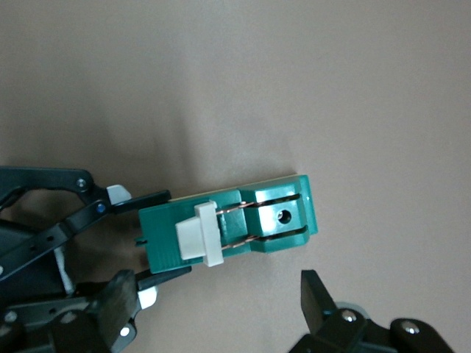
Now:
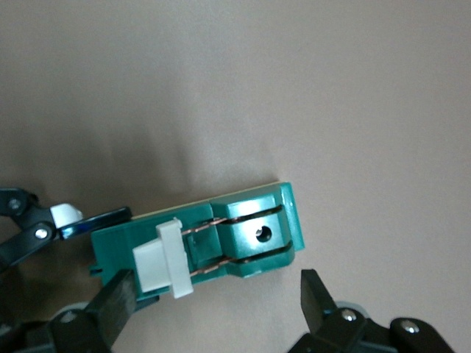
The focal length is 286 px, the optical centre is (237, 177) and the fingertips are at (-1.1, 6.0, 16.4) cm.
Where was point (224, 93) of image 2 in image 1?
[251, 95]
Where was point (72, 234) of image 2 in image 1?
[123, 210]
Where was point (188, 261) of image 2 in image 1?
[220, 237]
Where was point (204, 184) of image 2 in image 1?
[231, 174]
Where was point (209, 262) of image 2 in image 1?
[236, 239]
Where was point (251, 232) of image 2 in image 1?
[273, 215]
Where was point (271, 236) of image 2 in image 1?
[290, 218]
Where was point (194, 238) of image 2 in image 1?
[225, 218]
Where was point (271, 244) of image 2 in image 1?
[290, 226]
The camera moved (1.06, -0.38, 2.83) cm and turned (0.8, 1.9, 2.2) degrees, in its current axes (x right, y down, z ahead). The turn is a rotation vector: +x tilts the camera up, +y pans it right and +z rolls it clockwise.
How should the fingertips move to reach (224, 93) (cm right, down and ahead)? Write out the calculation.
In image 1: (251, 95)
Lens distortion: small, but the point shifts too little to triangulate reliably
Estimated depth ≈ 19.4 cm
Right of the camera = (x − centre x) × depth ÷ focal length = (224 − 237) × 19.4 ÷ 286 = -0.9 cm
Down from the camera = (y − centre y) × depth ÷ focal length = (93 − 177) × 19.4 ÷ 286 = -5.7 cm
Offset = (right, down, depth) − fingertips = (-0.9, -5.7, 19.4) − (-1.1, 6.0, 16.4) = (0.2, -11.7, 3.0) cm
Between the fingers? no
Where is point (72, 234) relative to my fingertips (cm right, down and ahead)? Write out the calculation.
In image 1: (123, 210)
Lens distortion: small
Without the rotation = (123, 210) rotated by (-0.8, -1.9, -2.2) degrees = (113, 219)
Shift in x = 113 − 72 = 41 px
Pixels from centre = 113 − 237 = -124 px
Depth = (focal length × move right − pixels from centre × move ahead) ÷ shift = (286 × 1.06 − (-124) × 2.83) ÷ 41 = (303.16 − (-350.92)) ÷ 41 = 654.08 ÷ 41 = 16.0 cm
Right of the camera = (x − centre x) × depth ÷ focal length = (72 − 237) × 16.0 ÷ 286 = -9.2 cm
Down from the camera = (y − centre y) × depth ÷ focal length = (234 − 177) × 16.0 ÷ 286 = 3.2 cm
Offset = (right, down, depth) − fingertips = (-9.2, 3.2, 16.0) − (-1.1, 6.0, 16.4) = (-8.1, -2.8, -0.4) cm
Between the fingers? no
